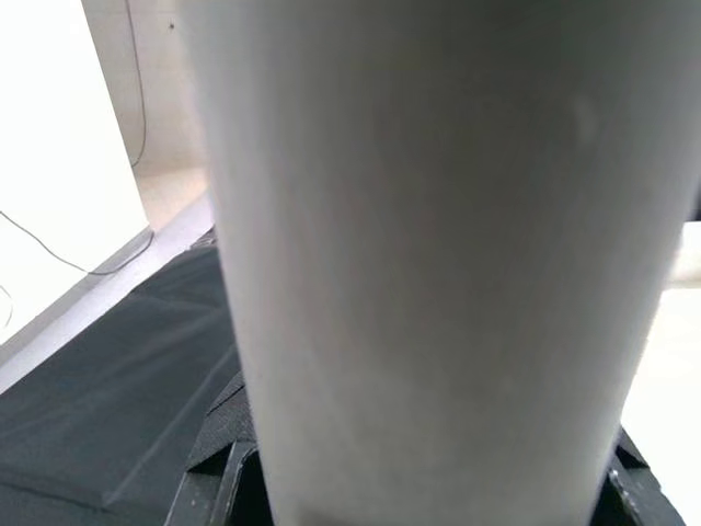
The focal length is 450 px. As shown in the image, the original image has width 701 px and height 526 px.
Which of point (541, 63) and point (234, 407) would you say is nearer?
point (541, 63)

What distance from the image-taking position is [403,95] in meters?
0.038

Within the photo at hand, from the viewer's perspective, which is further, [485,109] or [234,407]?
[234,407]

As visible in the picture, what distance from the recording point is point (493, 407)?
49 mm

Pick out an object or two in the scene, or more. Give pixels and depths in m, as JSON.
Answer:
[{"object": "leg", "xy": [438, 252], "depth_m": 0.042}]

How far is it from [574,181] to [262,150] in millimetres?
29

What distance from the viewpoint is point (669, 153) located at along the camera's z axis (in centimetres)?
4.0

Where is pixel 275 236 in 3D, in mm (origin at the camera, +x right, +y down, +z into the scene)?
(-8, -2, 47)

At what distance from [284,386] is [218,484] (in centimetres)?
2.1

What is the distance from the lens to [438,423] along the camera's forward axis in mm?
51

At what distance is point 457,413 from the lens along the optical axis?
5.0 cm

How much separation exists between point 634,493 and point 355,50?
69mm

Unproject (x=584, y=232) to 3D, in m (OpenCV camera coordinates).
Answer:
(0.022, -0.002, 0.041)

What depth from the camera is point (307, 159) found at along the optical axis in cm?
4.2

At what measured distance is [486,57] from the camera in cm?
3.6

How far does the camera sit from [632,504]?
6.0cm

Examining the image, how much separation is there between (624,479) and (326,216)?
0.194 feet
